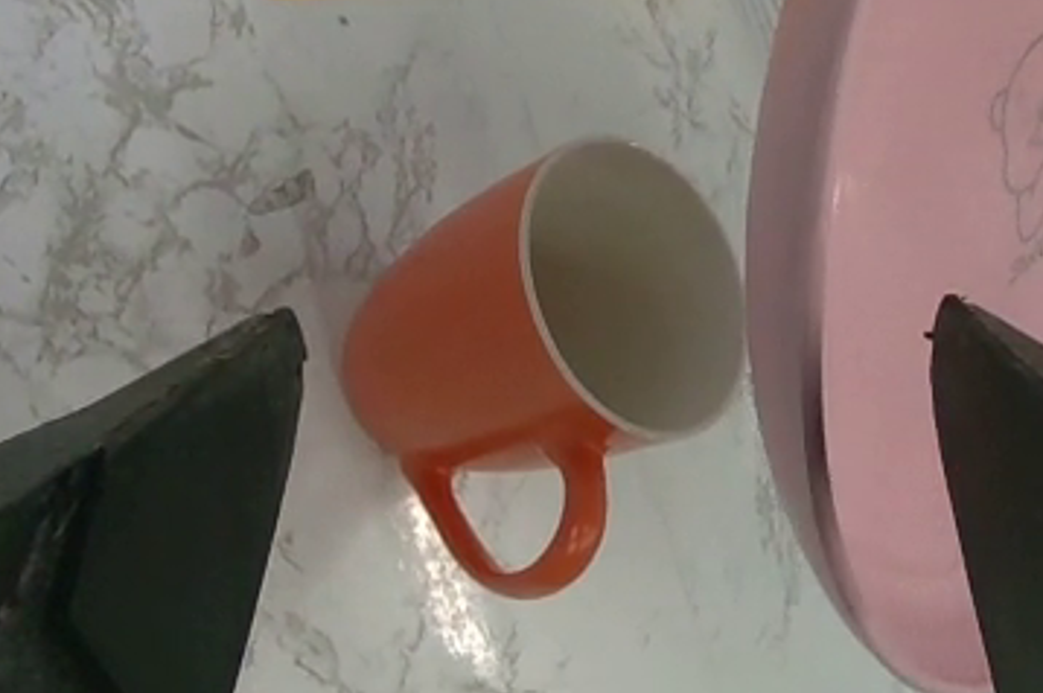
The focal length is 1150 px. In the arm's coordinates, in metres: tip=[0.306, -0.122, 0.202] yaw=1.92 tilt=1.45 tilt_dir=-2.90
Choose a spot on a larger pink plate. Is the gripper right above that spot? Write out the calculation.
Larger pink plate: at (1029, 112)
Going straight down, the gripper lands at: (88, 572)
Offset right in the picture ≈ 0.080 m
Offset up in the picture ≈ 0.058 m
Picture right, in the arm's axes = (cos(yaw), sin(yaw)) = (cos(1.92), sin(1.92)) = (-0.342, 0.940)
Picture up, in the arm's axes = (-sin(yaw), cos(yaw)) = (-0.940, -0.342)
Move = offset right × picture right + offset up × picture up = 0.080 × (-0.342, 0.940) + 0.058 × (-0.940, -0.342) = (-0.082, 0.055) m
Goal = tip + move = (0.306, -0.122) + (-0.082, 0.055) = (0.224, -0.067) m
Distance to move = √((-0.082)² + 0.055²) = 0.099 m
Lined up (within 0.02 m)? 0.099 ≥ 0.02, so no
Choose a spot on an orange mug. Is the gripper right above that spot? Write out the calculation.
Orange mug: at (616, 347)
Going straight down, the gripper lands at: (88, 572)
Offset right in the picture ≈ 0.118 m
Offset up in the picture ≈ 0.073 m
Picture right, in the arm's axes = (cos(yaw), sin(yaw)) = (cos(1.92), sin(1.92)) = (-0.342, 0.940)
Picture up, in the arm's axes = (-sin(yaw), cos(yaw)) = (-0.940, -0.342)
Move = offset right × picture right + offset up × picture up = 0.118 × (-0.342, 0.940) + 0.073 × (-0.940, -0.342) = (-0.109, 0.086) m
Goal = tip + move = (0.306, -0.122) + (-0.109, 0.086) = (0.197, -0.036) m
Distance to move = √((-0.109)² + 0.086²) = 0.139 m
Lined up (within 0.02 m)? 0.139 ≥ 0.02, so no
